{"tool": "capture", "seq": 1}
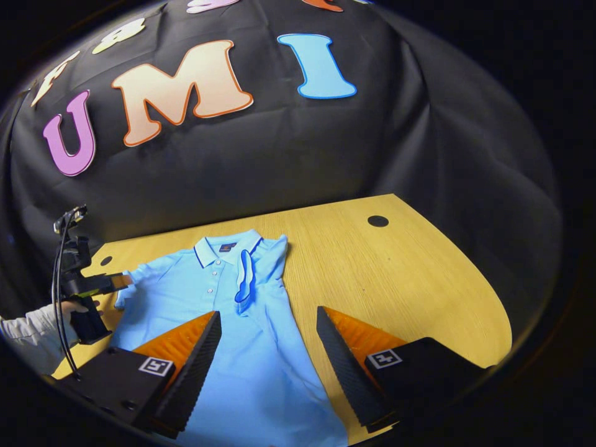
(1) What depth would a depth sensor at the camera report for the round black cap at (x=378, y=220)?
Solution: 19.5 inches
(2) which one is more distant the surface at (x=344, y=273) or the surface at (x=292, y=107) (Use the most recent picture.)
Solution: the surface at (x=292, y=107)
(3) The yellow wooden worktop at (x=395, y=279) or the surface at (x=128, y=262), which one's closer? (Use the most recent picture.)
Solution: the yellow wooden worktop at (x=395, y=279)
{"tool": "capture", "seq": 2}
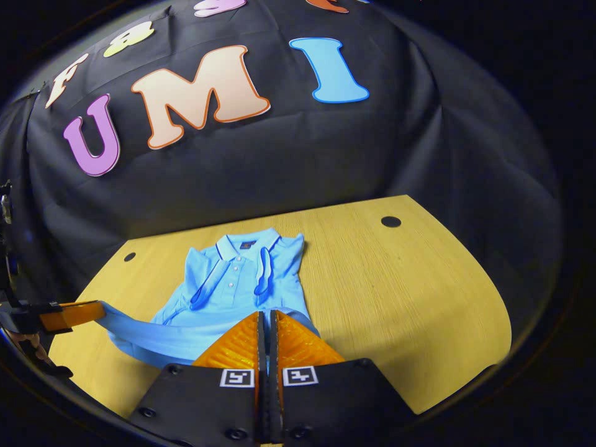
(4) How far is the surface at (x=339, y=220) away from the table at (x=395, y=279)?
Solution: 10.3 inches
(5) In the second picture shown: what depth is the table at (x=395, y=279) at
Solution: 13.2 inches
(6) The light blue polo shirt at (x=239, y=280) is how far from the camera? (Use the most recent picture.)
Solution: 15.1 inches
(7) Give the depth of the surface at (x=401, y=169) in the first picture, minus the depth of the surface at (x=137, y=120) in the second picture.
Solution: 10.0 inches
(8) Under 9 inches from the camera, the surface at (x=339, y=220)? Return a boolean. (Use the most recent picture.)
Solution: false
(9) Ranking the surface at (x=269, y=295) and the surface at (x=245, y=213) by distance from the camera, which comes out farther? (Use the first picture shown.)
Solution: the surface at (x=245, y=213)
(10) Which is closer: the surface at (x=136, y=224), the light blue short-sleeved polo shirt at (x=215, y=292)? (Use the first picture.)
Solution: the light blue short-sleeved polo shirt at (x=215, y=292)
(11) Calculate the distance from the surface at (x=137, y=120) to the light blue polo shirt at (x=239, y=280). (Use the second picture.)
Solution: 22.7 inches
